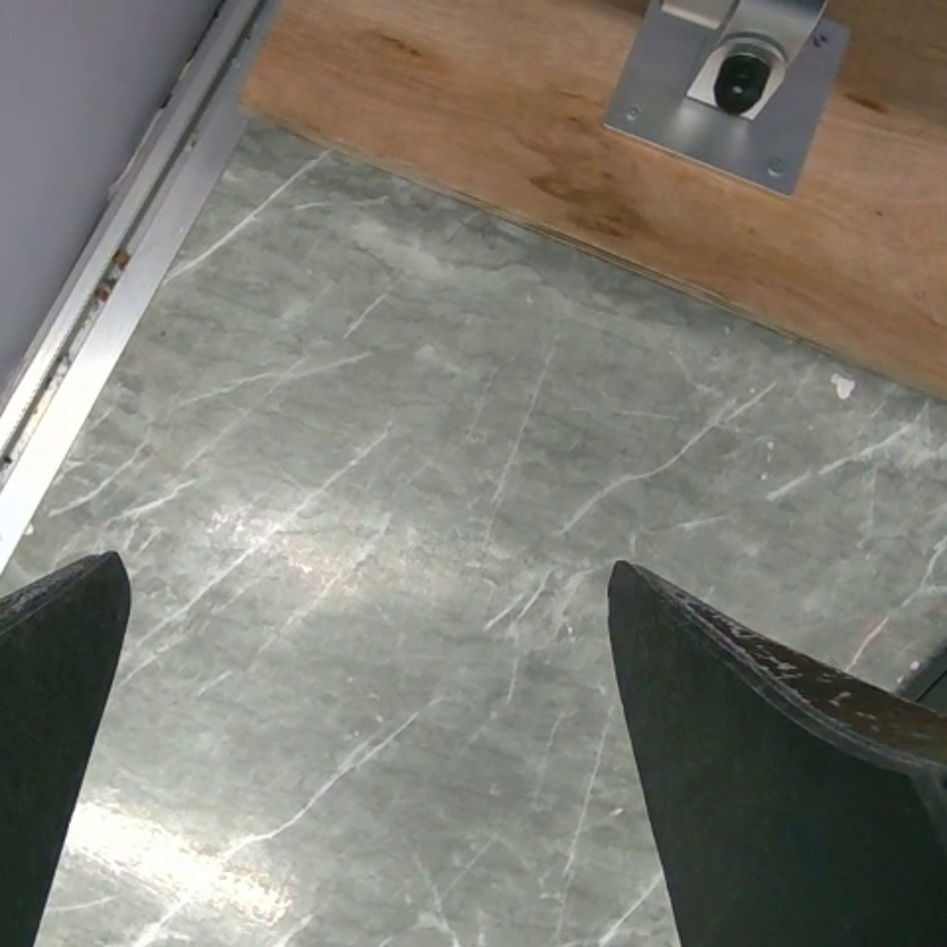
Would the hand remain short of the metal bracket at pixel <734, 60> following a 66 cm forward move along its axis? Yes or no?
no
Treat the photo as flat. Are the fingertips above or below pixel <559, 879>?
above
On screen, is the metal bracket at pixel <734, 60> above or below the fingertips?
above
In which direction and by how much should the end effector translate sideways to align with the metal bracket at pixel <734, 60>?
right 6.1 in
